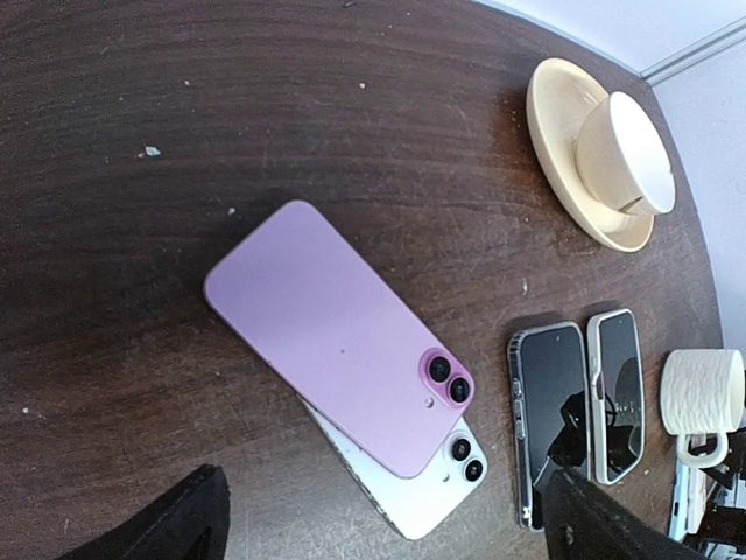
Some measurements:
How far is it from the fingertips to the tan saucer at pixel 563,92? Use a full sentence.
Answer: The gap between the jaw tips and the tan saucer is about 38.1 cm.
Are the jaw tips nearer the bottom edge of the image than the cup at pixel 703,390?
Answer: Yes.
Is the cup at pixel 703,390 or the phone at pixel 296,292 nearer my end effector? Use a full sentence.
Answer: Comparing distances from the fingertips to the cup at pixel 703,390 and to the phone at pixel 296,292, the shorter one belongs to the phone.
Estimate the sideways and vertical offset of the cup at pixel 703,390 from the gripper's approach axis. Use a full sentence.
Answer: To center the cup at pixel 703,390 on the tool axis, the gripper moves 32.7 cm to the right and 13.1 cm down.
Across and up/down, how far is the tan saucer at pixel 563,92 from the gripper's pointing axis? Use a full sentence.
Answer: In the end effector's frame, pointing the fingers straight at the tan saucer at pixel 563,92 calls for a shift of 17.2 cm to the right and 13.1 cm up.
